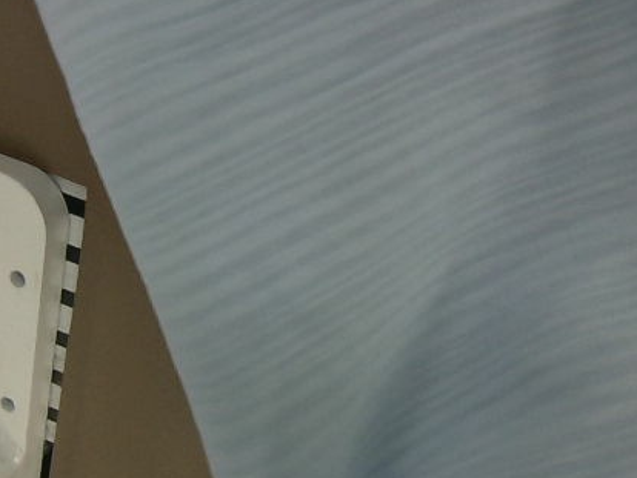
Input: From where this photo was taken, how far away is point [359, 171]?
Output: 8.3 inches.
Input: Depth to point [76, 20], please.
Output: 8.5 inches.
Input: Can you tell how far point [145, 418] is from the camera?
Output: 10.8 inches.
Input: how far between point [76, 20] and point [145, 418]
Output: 5.9 inches.
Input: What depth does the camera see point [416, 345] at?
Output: 8.5 inches.
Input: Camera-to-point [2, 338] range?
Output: 10.9 inches.
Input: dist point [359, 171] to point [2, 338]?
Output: 6.5 inches.
